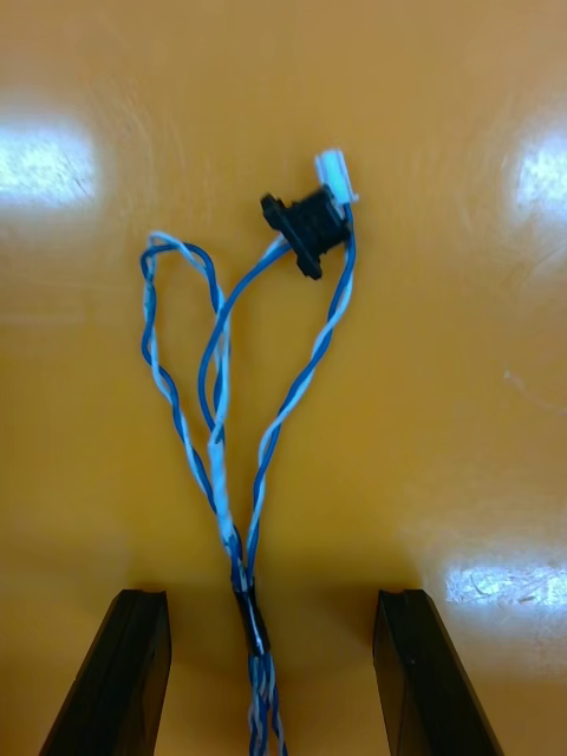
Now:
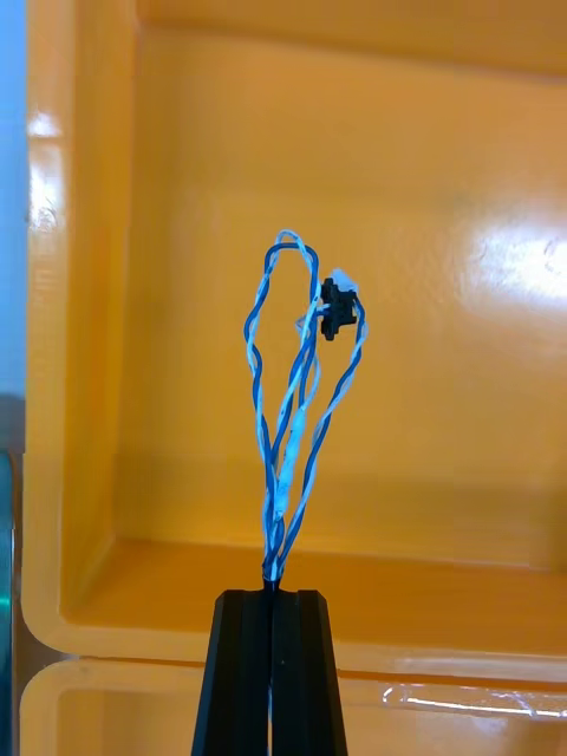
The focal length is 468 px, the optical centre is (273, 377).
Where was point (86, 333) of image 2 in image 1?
out of view
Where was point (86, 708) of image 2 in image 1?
out of view
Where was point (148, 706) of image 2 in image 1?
out of view
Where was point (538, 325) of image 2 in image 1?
out of view
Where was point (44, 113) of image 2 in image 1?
out of view
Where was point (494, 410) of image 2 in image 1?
out of view
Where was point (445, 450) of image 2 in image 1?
out of view
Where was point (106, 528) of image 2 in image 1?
out of view
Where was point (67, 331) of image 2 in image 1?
out of view
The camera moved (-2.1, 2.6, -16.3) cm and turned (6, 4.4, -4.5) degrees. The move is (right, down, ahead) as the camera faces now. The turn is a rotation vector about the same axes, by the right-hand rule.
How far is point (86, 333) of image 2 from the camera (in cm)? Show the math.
In image 1: out of view, so can't triangulate
Depth by eye ~ 19.9 cm
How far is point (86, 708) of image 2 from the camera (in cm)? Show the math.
In image 1: out of view, so can't triangulate
Depth by eye ~ 25.2 cm
